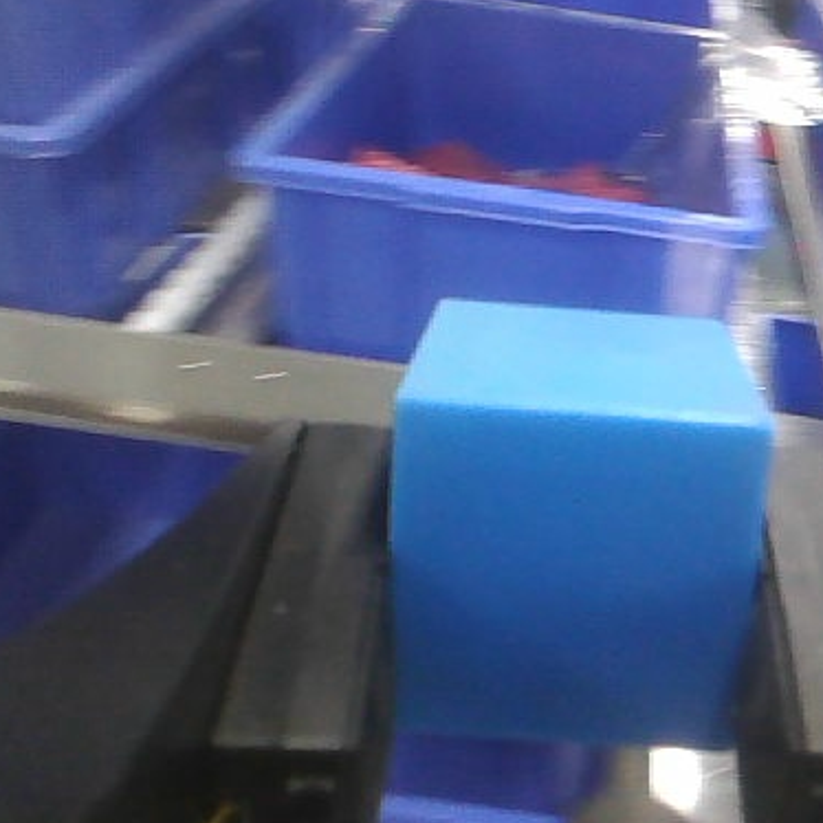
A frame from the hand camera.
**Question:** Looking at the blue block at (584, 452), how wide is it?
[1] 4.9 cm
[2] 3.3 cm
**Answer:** [2] 3.3 cm

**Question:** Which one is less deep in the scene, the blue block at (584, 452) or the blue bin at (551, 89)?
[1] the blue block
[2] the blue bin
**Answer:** [1] the blue block

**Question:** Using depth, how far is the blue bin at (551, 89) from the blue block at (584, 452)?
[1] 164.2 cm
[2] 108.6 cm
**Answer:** [2] 108.6 cm

